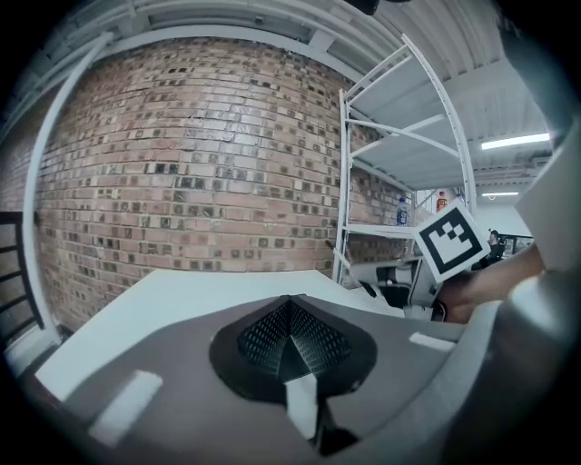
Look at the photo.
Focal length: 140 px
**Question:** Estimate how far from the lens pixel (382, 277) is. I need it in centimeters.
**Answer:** Approximately 16.1 centimeters.

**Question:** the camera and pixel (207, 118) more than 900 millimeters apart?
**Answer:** No.

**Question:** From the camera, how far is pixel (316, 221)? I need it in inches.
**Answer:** Approximately 29.2 inches.

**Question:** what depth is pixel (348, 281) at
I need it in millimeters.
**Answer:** Approximately 853 millimeters.

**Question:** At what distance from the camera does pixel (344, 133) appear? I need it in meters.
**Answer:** Approximately 0.725 meters.

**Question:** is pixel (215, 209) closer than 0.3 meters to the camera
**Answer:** No.

